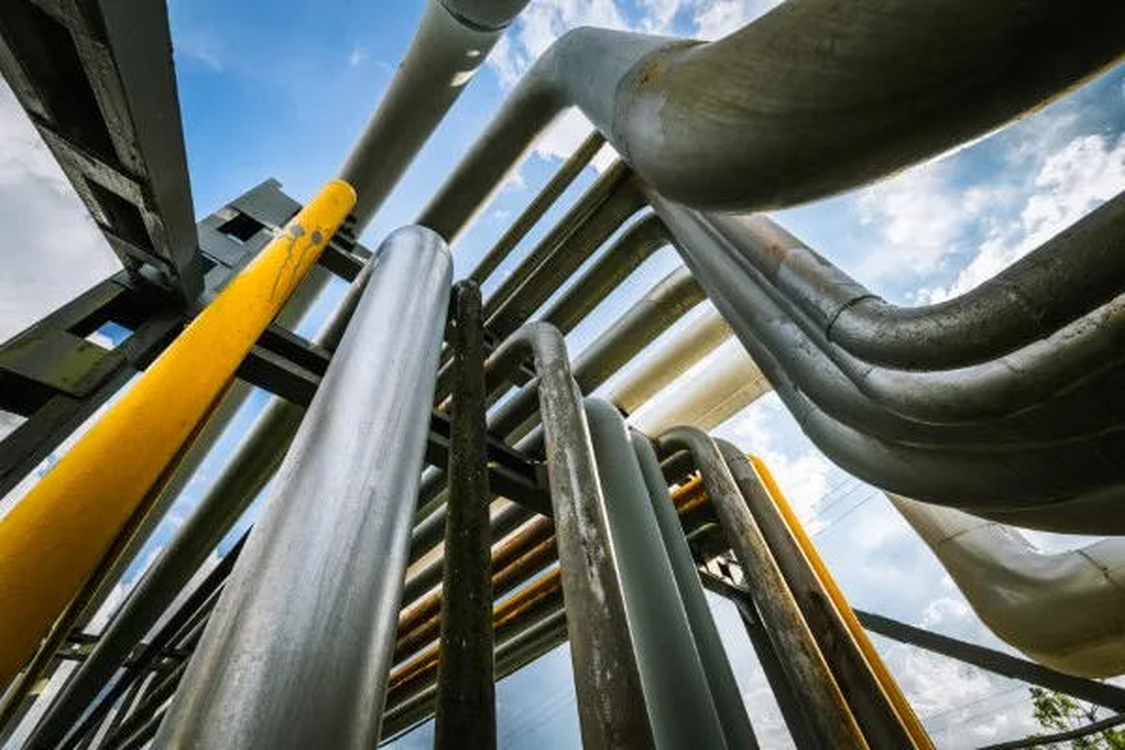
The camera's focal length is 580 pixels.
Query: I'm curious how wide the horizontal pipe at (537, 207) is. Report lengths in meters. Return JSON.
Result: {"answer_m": 0.13}
